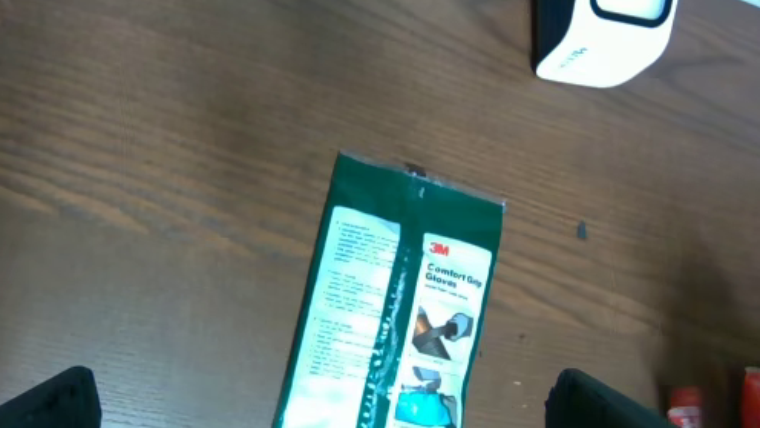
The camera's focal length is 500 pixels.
distance gripper fingertips→the pale green packet (cm)? Leave out the unit. 26.3
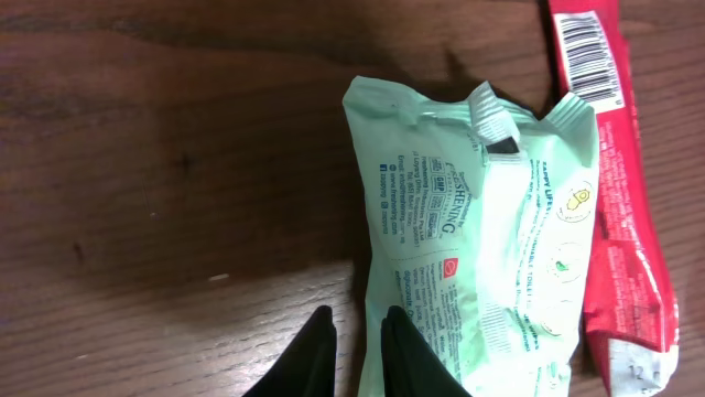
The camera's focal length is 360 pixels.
distance gripper fingertips→the barcode located at <588, 60> (cm)? Leave out the unit. 11.1
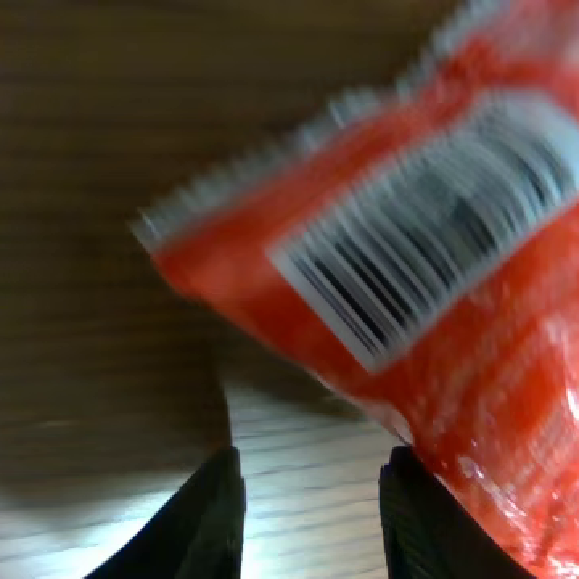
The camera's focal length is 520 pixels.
distance gripper fingertips→the red pouch (cm)? Leave out the unit. 5.5
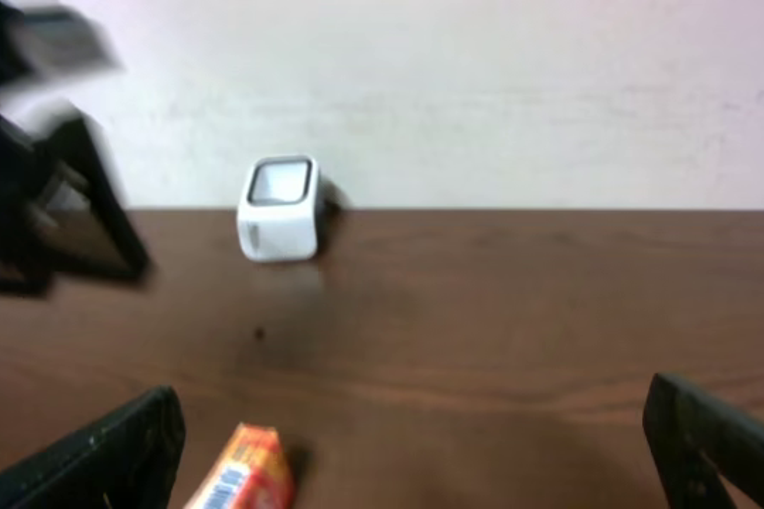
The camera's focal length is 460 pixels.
distance gripper fingertips→the barcode (cm)? Leave out the unit. 18.5
